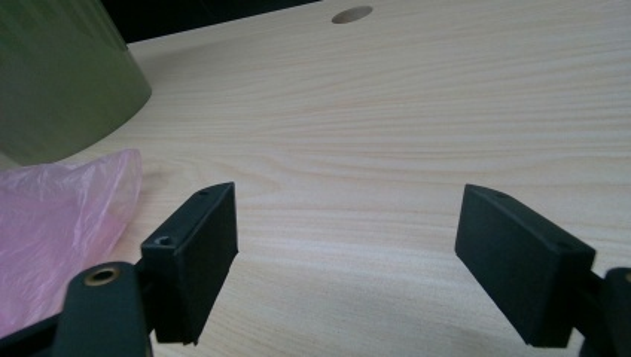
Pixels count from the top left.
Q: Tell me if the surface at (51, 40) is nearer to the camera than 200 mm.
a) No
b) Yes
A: a)
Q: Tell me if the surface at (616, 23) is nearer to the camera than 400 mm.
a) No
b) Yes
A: b)
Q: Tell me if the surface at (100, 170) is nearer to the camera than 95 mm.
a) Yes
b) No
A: b)
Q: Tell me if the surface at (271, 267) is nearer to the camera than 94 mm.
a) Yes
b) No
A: b)
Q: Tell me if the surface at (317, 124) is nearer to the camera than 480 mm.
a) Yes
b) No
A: a)
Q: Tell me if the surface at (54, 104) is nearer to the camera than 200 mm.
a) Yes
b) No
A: b)
